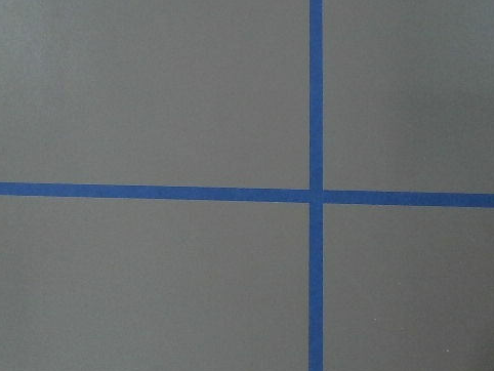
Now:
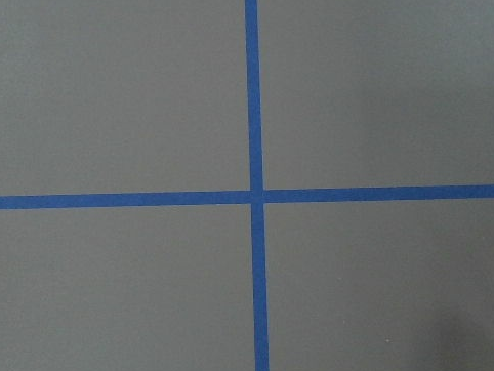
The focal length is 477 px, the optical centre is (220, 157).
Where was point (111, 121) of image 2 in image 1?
[172, 115]
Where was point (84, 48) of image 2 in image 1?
[148, 42]
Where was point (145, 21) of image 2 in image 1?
[208, 15]
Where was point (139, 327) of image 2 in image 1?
[194, 320]
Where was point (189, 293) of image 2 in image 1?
[244, 289]
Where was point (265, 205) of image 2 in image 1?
[324, 205]
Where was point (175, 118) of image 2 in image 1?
[236, 114]
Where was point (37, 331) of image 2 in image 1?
[94, 318]
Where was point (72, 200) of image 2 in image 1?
[132, 191]
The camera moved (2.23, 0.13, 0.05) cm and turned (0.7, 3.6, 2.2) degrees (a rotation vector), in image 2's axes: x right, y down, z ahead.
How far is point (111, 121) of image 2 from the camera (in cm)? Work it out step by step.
Same point in image 1: (172, 115)
Lens distortion: small
Without the rotation = (172, 115) rotated by (-0.7, -3.6, -2.2) degrees = (140, 123)
Parallax in x = 140 - 111 = 29 px
Pixels from centre = 140 - 220 = -80 px
Depth = (focal length · move right - pixels from centre · move ahead) / parallax = (477 · 2.23 - (-80) · 0.05) / 29 = (1063.71 - (-4)) / 29 = 1067.71 / 29 = 36.8 cm
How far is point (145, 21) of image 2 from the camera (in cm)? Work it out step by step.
Same point in image 1: (208, 15)
Lens distortion: small
Without the rotation = (208, 15) rotated by (-0.7, -3.6, -2.2) degrees = (173, 22)
Parallax in x = 173 - 145 = 28 px
Pixels from centre = 173 - 220 = -47 px
Depth = (focal length · move right - pixels from centre · move ahead) / parallax = (477 · 2.23 - (-47) · 0.05) / 28 = (1063.71 - (-2.35)) / 28 = 1066.06 / 28 = 38.1 cm
